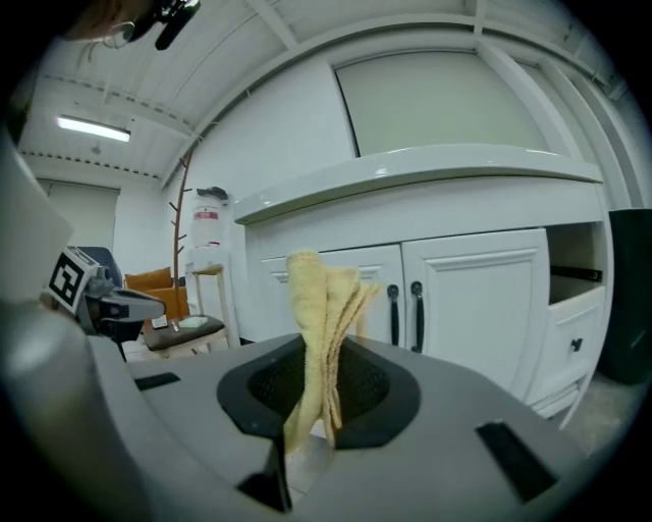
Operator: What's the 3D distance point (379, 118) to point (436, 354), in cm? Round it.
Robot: Around 127 centimeters.
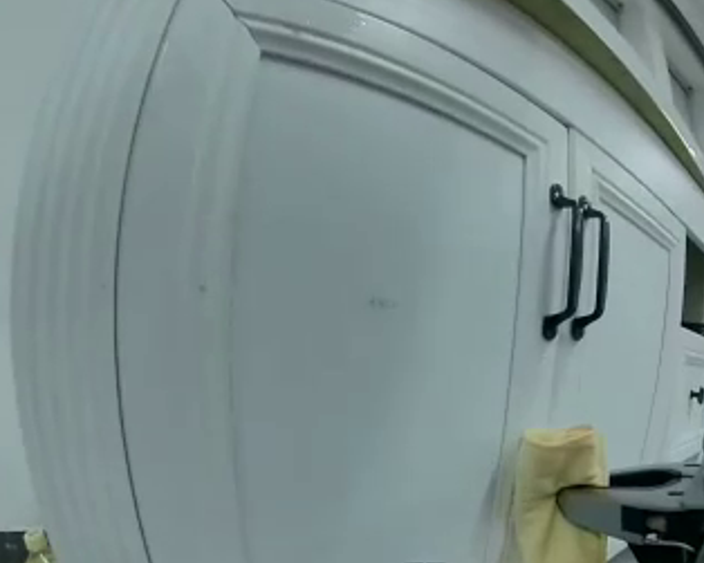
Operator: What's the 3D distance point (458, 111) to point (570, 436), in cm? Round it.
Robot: Around 24 centimeters.
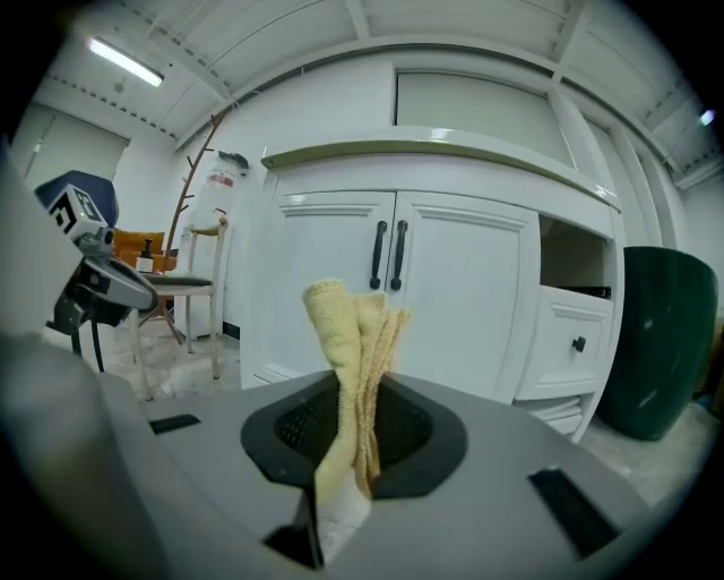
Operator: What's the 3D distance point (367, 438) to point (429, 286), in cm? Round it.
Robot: Around 25 centimeters.
